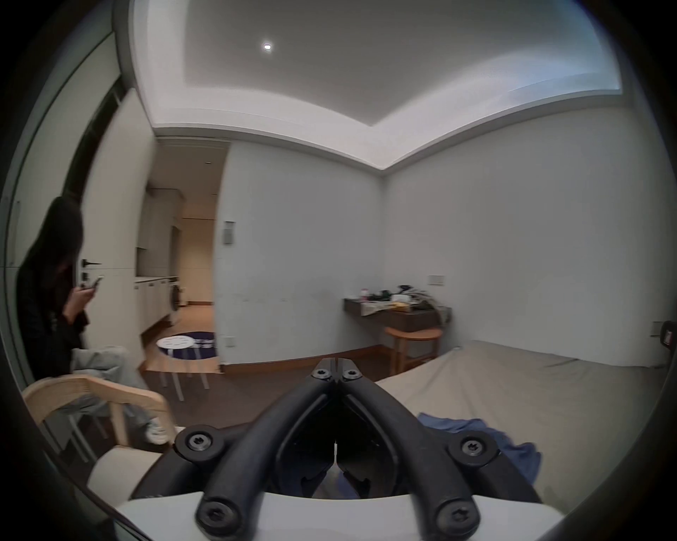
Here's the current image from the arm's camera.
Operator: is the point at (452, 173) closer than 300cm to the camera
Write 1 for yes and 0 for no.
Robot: 1
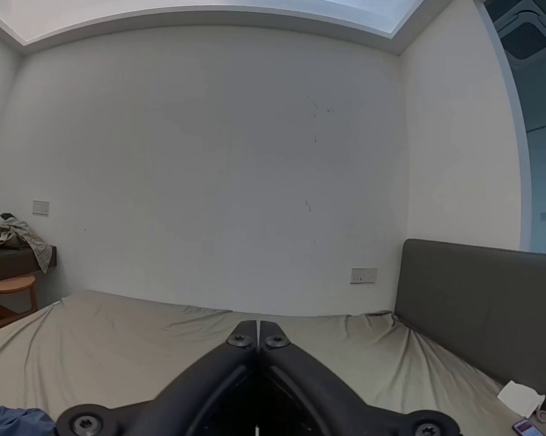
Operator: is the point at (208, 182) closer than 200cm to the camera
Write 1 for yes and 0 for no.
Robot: 1
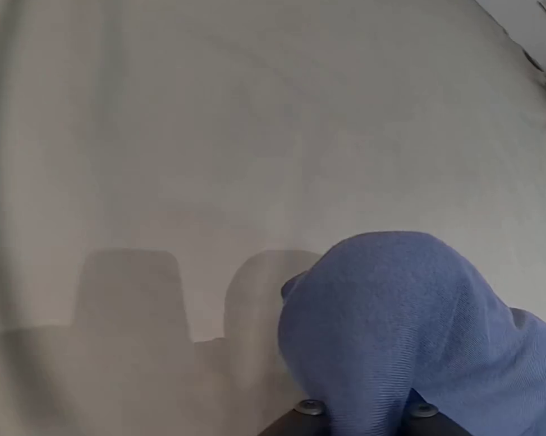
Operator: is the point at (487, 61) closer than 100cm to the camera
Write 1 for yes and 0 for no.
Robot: 1
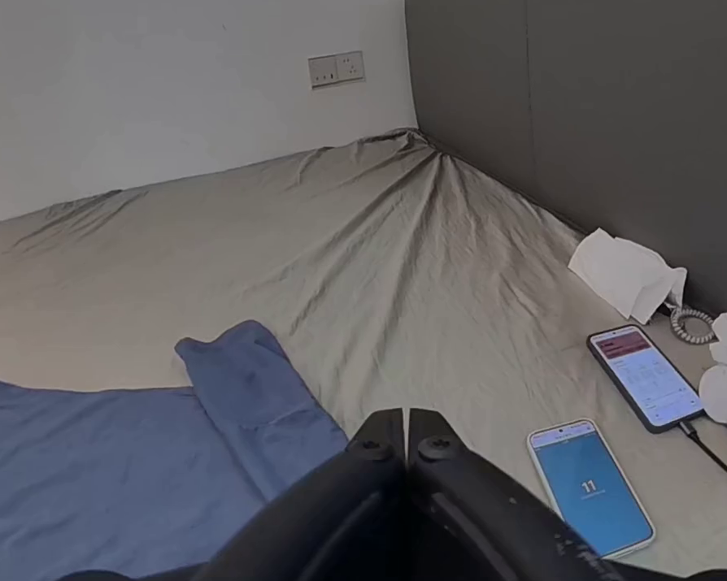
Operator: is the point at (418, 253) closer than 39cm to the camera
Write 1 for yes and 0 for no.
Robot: 0
